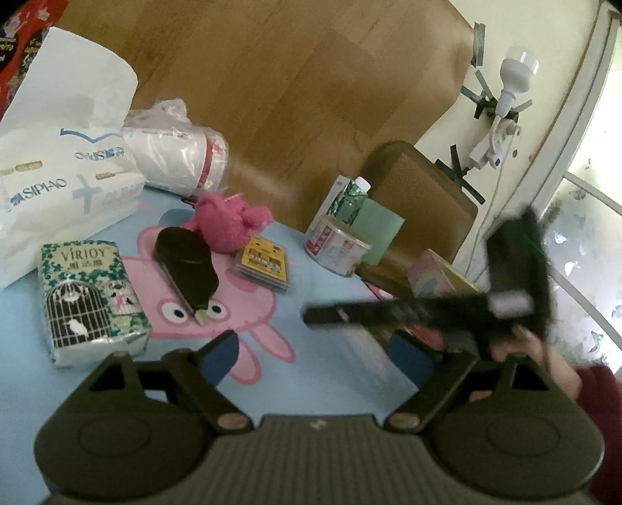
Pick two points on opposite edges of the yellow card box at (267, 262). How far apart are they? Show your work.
Physical size ≈ 4.7 cm
Edge pixels: (242, 251), (287, 271)
Size in pixels = sqrt((287 - 242)^2 + (271 - 251)^2) = 49 px
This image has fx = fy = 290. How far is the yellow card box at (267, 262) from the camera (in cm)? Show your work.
Distance from the camera = focal length * physical size / size in pixels = 290 * 4.7 / 49 = 27.8 cm
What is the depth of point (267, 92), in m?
0.36
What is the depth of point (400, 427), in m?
0.06
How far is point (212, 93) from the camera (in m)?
0.34
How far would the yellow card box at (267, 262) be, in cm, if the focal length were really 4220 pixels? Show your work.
Distance from the camera = focal length * physical size / size in pixels = 4220 * 4.7 / 49 = 404.8 cm
